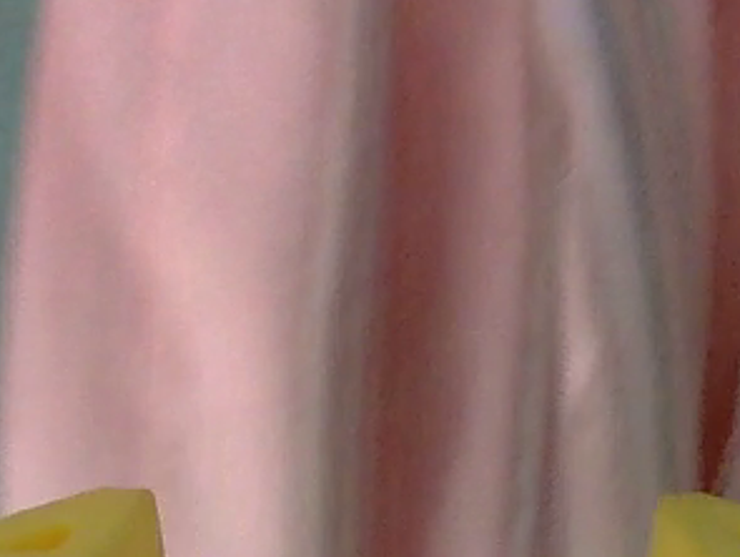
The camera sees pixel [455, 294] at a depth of 12.9 centimeters.
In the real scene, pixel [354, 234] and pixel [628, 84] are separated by 4.0 centimeters, point to point.
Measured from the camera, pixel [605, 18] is 12.3 centimeters away.
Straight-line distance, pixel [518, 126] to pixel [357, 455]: 4.8 centimeters.
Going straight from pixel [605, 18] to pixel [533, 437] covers 5.4 centimeters.
